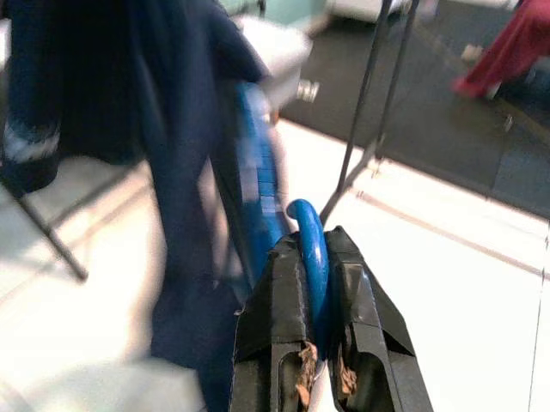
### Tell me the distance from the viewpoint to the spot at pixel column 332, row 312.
about 0.076 m

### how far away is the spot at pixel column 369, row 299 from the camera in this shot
about 0.069 m

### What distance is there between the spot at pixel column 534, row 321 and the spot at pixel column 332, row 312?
about 1.021 m

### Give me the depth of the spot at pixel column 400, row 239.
about 0.997 m

